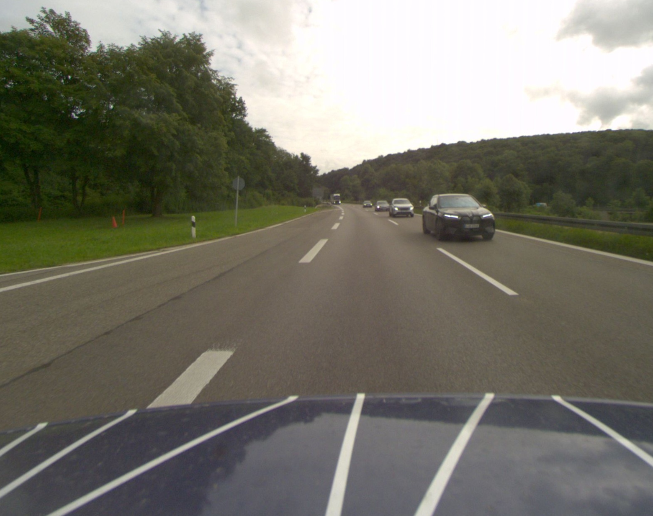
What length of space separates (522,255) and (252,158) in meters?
42.8

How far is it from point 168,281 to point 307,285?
319cm

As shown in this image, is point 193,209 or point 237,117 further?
point 237,117

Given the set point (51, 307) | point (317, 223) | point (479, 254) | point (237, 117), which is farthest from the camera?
point (237, 117)

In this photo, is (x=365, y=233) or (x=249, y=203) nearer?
(x=365, y=233)

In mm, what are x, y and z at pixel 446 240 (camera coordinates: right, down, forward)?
(4683, -684, 14430)

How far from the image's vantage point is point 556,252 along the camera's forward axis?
10.4 m

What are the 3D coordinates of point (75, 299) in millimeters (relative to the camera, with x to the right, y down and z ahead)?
(-4444, 686, 7484)

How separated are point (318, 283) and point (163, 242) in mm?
10417

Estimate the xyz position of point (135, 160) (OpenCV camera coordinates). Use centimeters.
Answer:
(-1283, -675, 2655)

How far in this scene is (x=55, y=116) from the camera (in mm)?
26645

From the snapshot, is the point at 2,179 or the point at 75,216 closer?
the point at 75,216

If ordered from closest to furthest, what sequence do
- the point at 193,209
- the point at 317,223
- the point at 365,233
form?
the point at 365,233, the point at 317,223, the point at 193,209

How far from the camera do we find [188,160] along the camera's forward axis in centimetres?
2709

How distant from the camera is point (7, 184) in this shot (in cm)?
4634

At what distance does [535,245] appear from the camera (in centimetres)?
1210

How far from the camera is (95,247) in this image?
15.4m

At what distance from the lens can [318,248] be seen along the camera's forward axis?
536 inches

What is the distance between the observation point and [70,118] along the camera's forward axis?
27.4 m

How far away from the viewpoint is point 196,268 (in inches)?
410

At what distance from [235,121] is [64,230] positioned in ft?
83.4

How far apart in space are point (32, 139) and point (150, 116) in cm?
784

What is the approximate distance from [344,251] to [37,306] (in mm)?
7964
